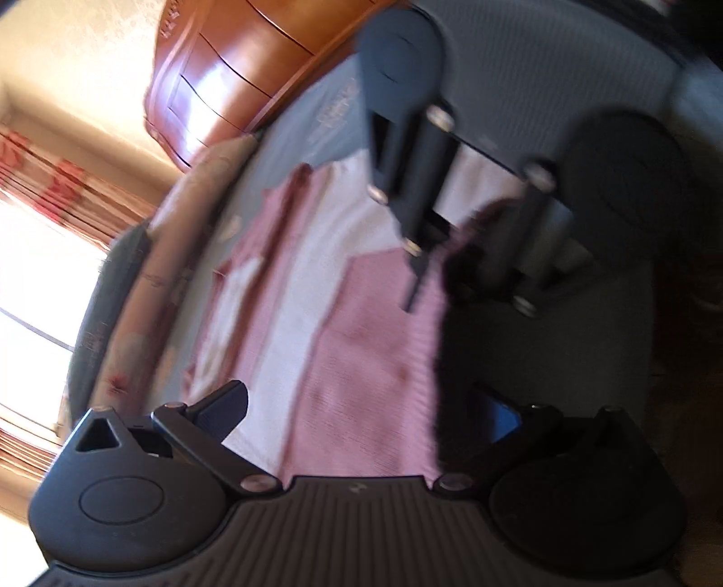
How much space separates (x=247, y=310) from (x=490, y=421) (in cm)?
35.2

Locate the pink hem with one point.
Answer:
(406, 383)

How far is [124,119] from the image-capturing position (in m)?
1.403

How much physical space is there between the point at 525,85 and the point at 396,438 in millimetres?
171

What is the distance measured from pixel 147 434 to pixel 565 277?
14.2 cm

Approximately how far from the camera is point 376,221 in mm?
276

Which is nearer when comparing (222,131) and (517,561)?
(517,561)

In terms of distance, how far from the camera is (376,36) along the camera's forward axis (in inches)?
3.78

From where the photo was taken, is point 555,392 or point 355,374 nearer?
point 555,392

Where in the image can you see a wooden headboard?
(235, 77)

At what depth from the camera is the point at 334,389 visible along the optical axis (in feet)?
0.743

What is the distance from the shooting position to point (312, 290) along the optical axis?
0.308 metres

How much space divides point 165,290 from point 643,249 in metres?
1.023

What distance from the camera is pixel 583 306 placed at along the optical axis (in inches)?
5.09

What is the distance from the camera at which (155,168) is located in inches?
74.56

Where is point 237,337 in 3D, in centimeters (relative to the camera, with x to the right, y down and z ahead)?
(-15.0, 3.9, 39.8)

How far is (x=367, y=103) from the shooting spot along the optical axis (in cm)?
11.9

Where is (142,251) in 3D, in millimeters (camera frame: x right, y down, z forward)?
(-670, -168, 881)

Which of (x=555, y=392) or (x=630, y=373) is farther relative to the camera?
(x=555, y=392)
